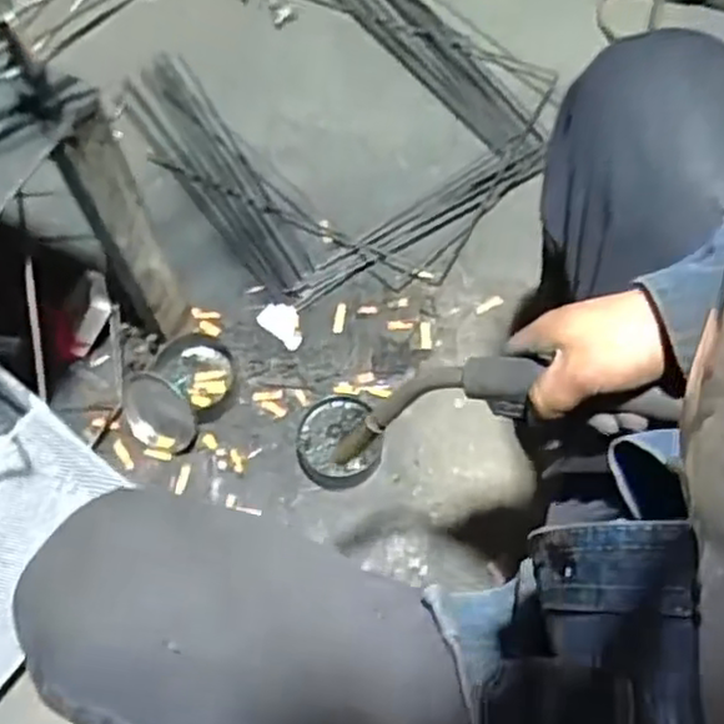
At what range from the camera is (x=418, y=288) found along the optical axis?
98.7 cm

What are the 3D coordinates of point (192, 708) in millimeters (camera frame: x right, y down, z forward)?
(-80, 165, 357)

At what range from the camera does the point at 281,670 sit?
0.367 meters

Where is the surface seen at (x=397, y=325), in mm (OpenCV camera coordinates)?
(43, -40, 967)

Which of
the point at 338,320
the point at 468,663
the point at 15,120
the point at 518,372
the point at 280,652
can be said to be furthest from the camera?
the point at 338,320

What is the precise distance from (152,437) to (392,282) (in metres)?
0.347

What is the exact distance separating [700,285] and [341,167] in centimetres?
76.5

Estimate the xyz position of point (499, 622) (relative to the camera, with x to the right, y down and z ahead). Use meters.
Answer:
(0.081, 0.154, 0.448)

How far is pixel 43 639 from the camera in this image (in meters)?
0.371

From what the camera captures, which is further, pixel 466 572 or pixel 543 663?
pixel 466 572

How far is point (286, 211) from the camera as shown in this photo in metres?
1.051

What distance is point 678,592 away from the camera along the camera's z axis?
0.789 ft

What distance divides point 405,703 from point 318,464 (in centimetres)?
51.1

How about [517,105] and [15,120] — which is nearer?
[15,120]

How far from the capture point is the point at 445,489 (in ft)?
2.891

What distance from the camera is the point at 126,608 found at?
361 mm

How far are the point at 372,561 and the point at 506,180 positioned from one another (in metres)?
0.521

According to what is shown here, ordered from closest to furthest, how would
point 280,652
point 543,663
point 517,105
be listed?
point 543,663 < point 280,652 < point 517,105

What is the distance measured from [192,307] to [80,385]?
16.4 cm

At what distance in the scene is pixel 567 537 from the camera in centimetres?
27.7

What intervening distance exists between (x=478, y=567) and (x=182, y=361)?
1.389 feet

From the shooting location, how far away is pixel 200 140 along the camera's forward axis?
1.092 metres

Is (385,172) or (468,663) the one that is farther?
(385,172)
